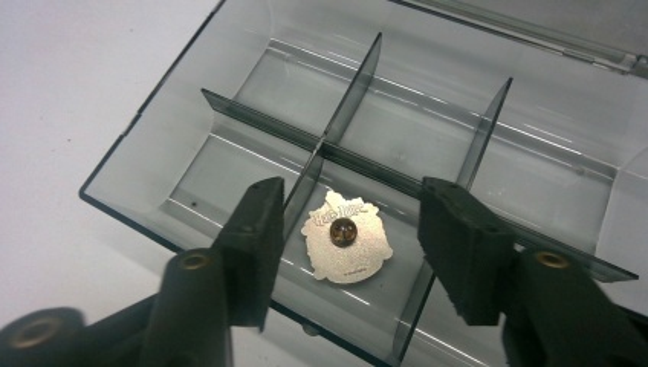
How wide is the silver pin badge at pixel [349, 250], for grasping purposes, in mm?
32

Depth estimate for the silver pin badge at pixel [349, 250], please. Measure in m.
0.139

